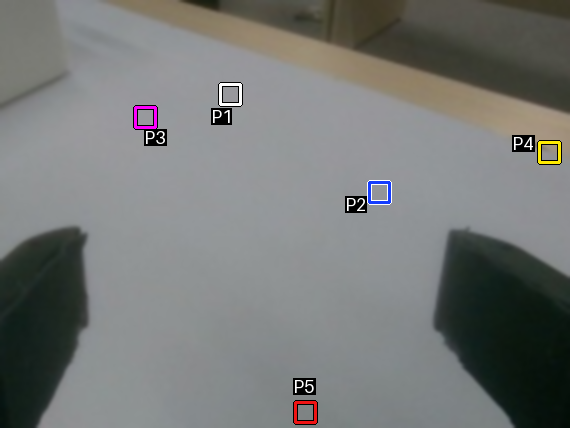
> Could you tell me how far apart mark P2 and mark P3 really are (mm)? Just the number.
187
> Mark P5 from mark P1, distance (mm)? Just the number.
266
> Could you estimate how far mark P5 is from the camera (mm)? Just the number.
201
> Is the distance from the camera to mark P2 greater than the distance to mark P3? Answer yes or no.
no
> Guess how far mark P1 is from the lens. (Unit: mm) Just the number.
384
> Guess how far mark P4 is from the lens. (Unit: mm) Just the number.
345
